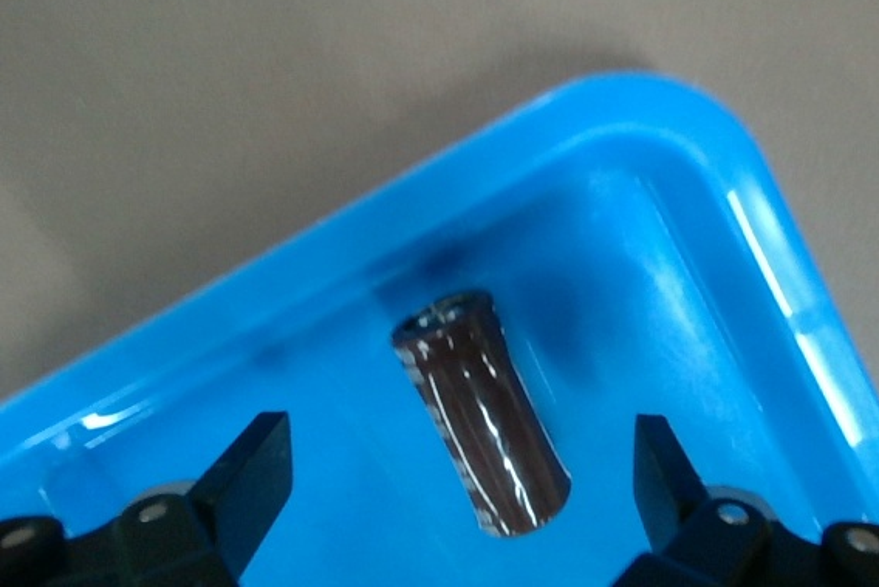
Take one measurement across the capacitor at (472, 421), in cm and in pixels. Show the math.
True span ≈ 2.5 cm
Opposite edges: (441, 435), (529, 397)
Apparent span = √((529 − 441)² + (435 − 397)²) = 96 px
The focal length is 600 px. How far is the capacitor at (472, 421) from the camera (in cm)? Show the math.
Depth = focal length × true span ÷ apparent span = 600 × 2.5 ÷ 96 = 15.6 cm
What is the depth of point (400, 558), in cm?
19.1
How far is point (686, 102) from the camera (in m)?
0.13
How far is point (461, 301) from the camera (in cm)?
16.4
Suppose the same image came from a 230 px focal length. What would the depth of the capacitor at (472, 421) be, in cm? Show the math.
Depth = focal length × true span ÷ apparent span = 230 × 2.5 ÷ 96 = 6.0 cm
